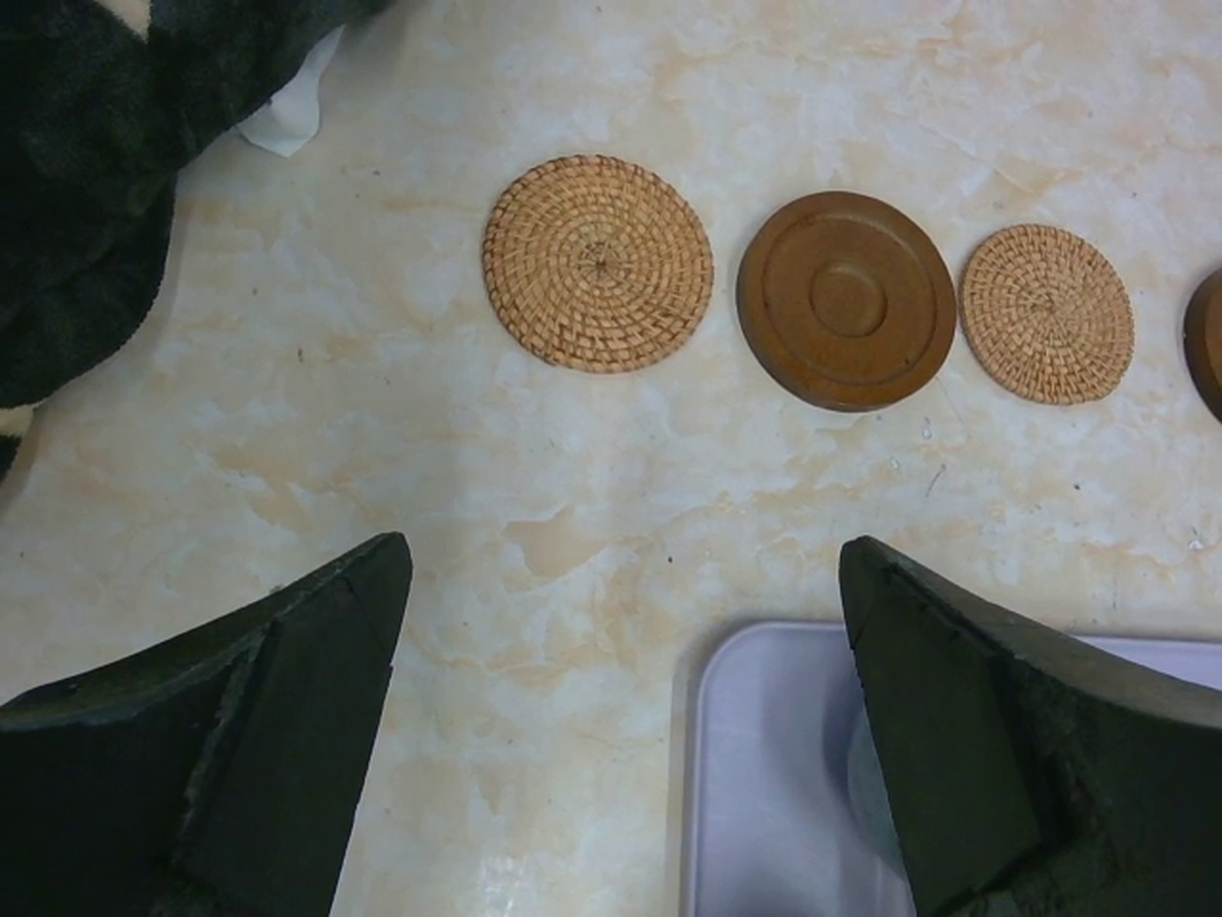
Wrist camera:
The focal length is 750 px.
- After exchanging the two side halves of this picture, would the left half contain the brown disc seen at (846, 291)?
- Yes
- If you stood in front of the camera looking at it, would the brown disc be on your right?
- No
